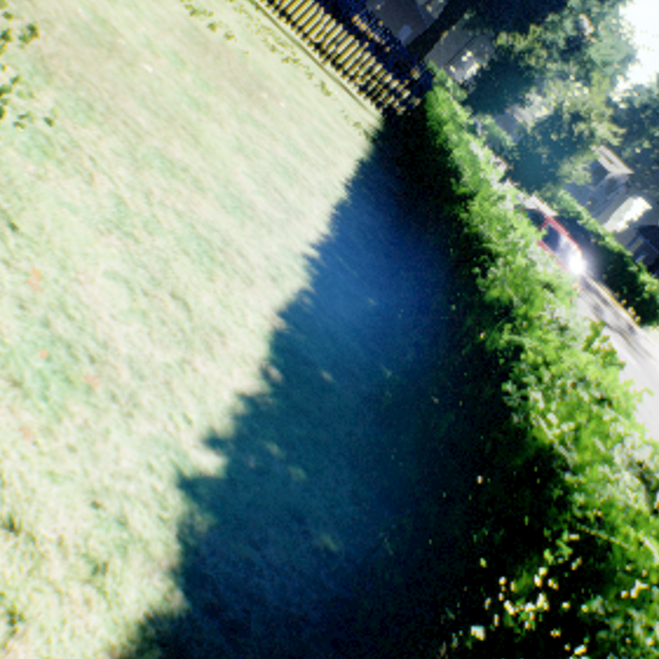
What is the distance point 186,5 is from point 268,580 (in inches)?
478

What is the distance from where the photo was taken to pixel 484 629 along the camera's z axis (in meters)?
5.23

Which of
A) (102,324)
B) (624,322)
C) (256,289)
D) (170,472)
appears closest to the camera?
(170,472)

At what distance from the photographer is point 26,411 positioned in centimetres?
394

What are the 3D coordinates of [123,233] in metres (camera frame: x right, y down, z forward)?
(-1.49, -0.75, 5.85)

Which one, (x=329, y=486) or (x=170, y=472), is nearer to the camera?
(x=170, y=472)

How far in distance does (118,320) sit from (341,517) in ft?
6.21

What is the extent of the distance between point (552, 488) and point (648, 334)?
39941 millimetres

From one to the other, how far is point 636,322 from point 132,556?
1590 inches

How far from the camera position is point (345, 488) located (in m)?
5.48

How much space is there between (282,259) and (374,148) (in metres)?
10.6

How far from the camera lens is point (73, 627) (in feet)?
10.9

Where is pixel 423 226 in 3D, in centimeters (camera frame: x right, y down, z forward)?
(132, -144, 1020)

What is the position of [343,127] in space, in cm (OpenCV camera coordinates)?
(35, -460, 1667)

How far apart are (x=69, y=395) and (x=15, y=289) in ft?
2.46

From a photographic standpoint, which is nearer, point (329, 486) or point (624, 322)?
point (329, 486)

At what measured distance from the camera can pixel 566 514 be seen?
11.9ft

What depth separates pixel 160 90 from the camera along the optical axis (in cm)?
901

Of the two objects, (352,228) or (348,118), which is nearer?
(352,228)

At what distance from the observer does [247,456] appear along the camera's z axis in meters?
4.94

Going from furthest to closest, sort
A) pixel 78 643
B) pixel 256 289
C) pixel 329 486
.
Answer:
1. pixel 256 289
2. pixel 329 486
3. pixel 78 643

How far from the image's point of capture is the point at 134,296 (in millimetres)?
5335

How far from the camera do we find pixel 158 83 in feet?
30.0
